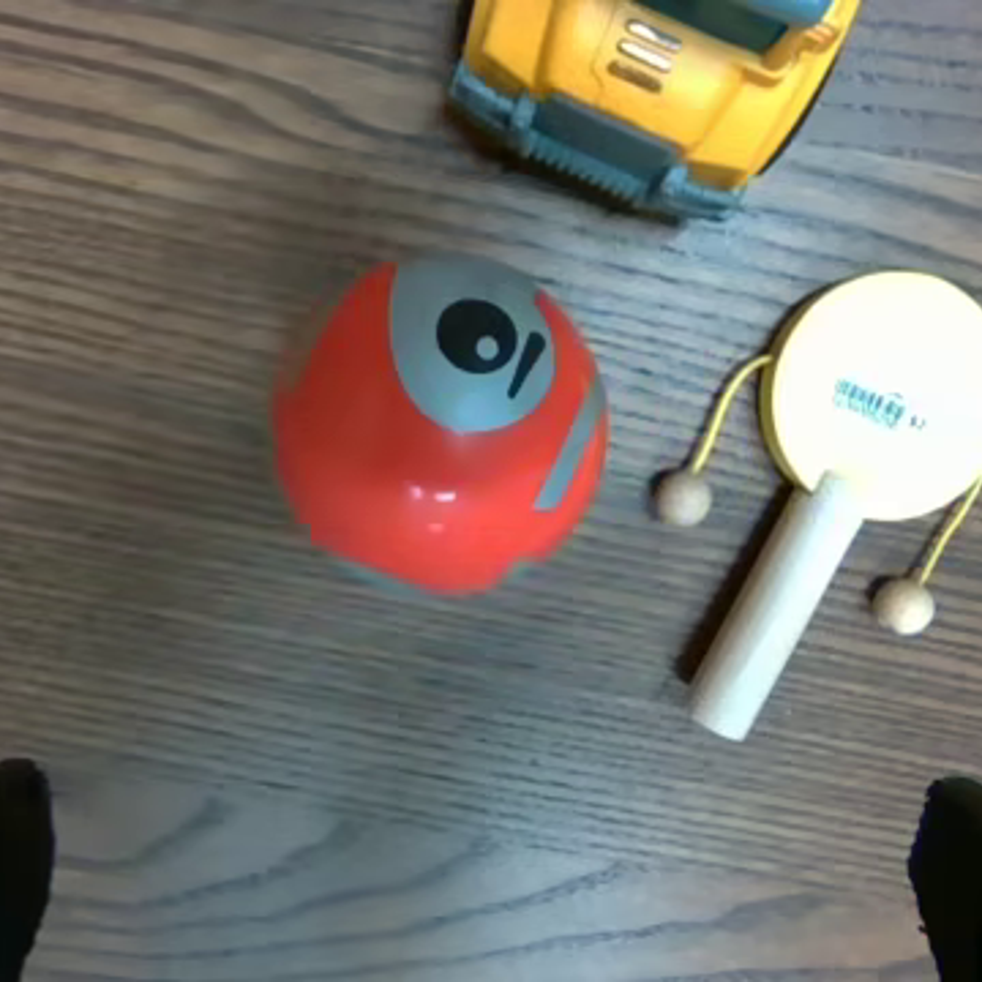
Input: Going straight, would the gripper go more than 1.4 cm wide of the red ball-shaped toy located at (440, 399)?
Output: Yep.
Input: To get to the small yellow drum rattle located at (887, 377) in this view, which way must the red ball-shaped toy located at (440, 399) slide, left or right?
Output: Right.
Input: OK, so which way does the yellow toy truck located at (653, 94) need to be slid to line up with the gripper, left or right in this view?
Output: Left.
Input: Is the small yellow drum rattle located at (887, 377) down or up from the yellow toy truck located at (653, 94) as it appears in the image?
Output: Down.
